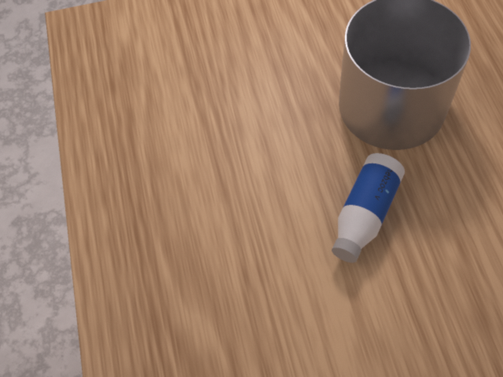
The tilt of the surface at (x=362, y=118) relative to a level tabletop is 89°.
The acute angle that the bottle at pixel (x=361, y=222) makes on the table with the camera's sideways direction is 63°.
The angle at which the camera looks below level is 61°.
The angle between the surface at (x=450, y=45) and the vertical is 0°.
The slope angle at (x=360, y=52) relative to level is 89°.
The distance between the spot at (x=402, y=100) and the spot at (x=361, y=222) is 6 inches.
